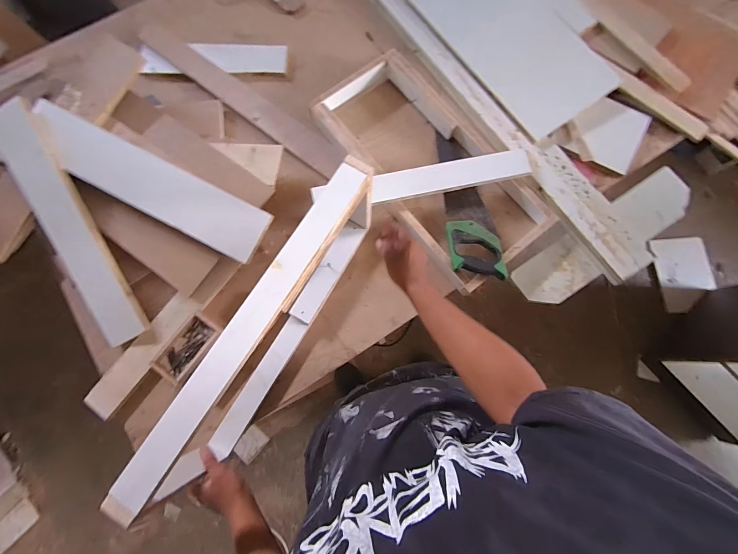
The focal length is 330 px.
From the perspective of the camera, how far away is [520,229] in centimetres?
77.0

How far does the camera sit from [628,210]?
2.517 feet

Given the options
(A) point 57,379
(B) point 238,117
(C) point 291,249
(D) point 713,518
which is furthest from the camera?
(A) point 57,379

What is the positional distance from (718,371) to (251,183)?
5.342 ft

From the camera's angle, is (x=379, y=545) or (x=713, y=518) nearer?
(x=713, y=518)

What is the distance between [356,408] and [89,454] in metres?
1.424

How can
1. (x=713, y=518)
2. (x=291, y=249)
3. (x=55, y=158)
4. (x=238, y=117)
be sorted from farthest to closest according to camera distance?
(x=238, y=117)
(x=55, y=158)
(x=291, y=249)
(x=713, y=518)

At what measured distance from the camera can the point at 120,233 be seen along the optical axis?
710 mm

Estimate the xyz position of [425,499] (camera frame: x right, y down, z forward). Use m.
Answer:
(0.047, 0.185, 0.272)

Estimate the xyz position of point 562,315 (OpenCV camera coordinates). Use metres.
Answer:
(0.808, 0.158, 1.361)

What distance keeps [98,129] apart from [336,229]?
0.615m

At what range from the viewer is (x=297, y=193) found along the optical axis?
0.816 meters

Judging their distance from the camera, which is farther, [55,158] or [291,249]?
[55,158]

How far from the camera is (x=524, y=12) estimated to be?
82.5cm

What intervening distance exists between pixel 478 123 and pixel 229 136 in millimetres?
627

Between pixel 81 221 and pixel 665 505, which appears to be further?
pixel 81 221

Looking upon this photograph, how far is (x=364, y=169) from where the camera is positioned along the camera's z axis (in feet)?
1.740

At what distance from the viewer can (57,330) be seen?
1.377m

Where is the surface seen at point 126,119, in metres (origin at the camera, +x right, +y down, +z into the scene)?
(-0.550, -0.357, 0.740)

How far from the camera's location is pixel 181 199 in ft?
2.288

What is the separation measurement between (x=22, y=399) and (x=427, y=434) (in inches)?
68.86

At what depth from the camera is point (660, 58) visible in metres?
0.836

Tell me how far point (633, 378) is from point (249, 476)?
63.37 inches
